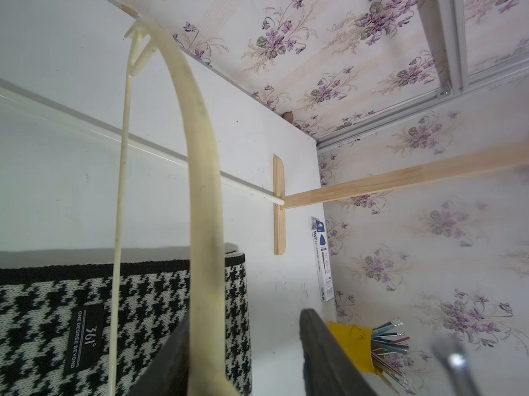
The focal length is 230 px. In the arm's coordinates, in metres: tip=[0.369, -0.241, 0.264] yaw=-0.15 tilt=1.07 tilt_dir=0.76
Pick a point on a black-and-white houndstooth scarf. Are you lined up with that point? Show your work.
Black-and-white houndstooth scarf: at (4, 315)
Where the gripper would land if lowered straight down: (90, 286)
Error right in the image ≈ -0.060 m
Error up in the image ≈ -0.018 m
Image right, in the arm's axes = (cos(yaw), sin(yaw)) = (cos(-0.15), sin(-0.15)) = (0.989, -0.149)
Image up, in the arm's axes = (-sin(yaw), cos(yaw)) = (0.149, 0.989)
Move = error right × image right + error up × image up = -0.060 × (0.989, -0.149) + (-0.018) × (0.149, 0.989) = (-0.062, -0.009) m
New position = tip + move = (0.369, -0.241) + (-0.062, -0.009) = (0.307, -0.250) m
Length of the move = √((-0.062)² + (-0.009)²) = 0.063 m
Lined up (within 0.02 m)? 0.063 ≥ 0.02, so no
